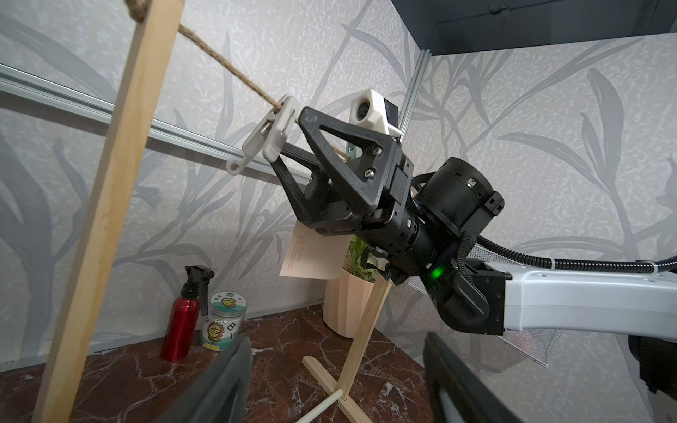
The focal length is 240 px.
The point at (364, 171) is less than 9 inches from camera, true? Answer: yep
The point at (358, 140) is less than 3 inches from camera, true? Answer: nope
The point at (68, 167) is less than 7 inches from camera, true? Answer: nope
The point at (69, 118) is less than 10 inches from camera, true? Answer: nope
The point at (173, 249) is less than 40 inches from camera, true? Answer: yep
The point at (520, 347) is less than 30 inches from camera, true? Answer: yep
